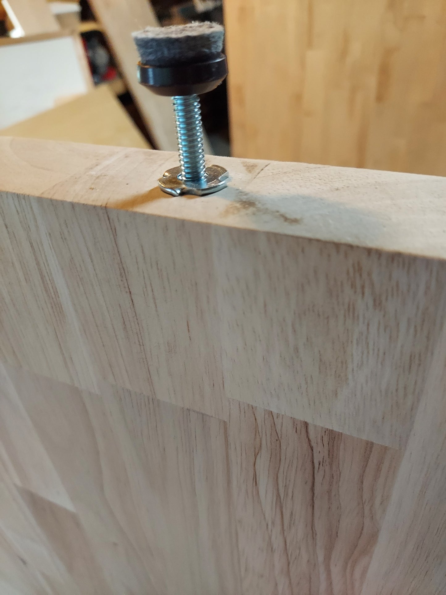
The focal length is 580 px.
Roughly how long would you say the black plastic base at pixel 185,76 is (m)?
0.022
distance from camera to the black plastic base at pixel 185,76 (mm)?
147
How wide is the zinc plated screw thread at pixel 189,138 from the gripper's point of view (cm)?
0.7
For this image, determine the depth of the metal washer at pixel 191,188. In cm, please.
16.1
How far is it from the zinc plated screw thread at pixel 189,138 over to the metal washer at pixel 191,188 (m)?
0.014
